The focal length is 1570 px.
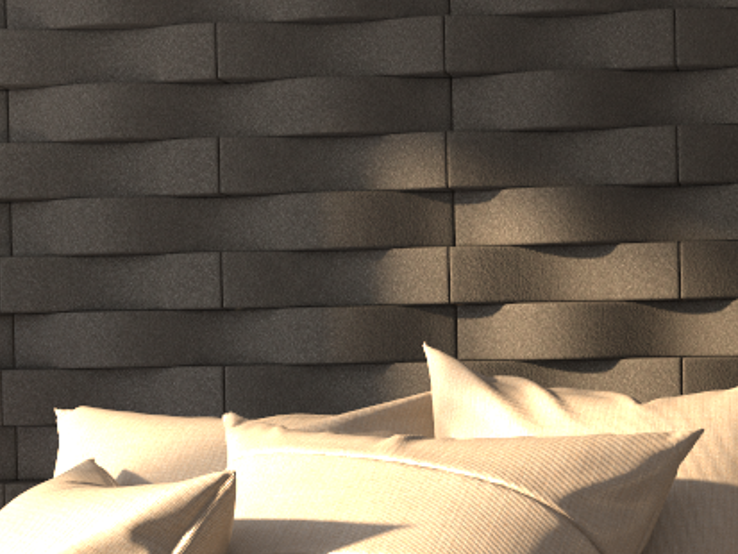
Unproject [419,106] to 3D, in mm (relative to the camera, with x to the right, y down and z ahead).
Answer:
(90, -298, 2819)

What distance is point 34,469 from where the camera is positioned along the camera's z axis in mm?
2991

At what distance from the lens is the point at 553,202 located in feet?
8.88

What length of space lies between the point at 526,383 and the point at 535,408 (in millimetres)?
83

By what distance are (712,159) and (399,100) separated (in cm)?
56

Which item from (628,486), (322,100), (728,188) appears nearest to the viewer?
(628,486)

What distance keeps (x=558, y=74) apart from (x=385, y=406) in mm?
734

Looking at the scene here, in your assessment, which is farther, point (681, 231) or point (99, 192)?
point (99, 192)

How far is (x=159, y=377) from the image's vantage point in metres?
2.92

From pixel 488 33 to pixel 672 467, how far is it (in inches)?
43.3

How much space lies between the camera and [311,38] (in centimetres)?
287

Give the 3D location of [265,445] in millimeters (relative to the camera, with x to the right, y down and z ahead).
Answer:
(-125, 211, 2030)

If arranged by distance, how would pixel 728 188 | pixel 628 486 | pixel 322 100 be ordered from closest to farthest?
pixel 628 486 < pixel 728 188 < pixel 322 100

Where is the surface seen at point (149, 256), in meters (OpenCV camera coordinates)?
(-0.37, -0.03, 2.94)

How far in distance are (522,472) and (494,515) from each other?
0.25 feet

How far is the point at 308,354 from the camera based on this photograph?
282 centimetres

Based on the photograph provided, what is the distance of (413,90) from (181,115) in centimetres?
41

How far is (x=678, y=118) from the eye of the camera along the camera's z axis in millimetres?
2701

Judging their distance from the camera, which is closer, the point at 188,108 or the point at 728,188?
the point at 728,188

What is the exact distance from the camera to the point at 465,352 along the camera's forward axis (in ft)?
9.15

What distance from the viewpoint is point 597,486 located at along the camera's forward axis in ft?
6.03

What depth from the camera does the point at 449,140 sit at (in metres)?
2.77

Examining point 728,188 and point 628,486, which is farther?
point 728,188
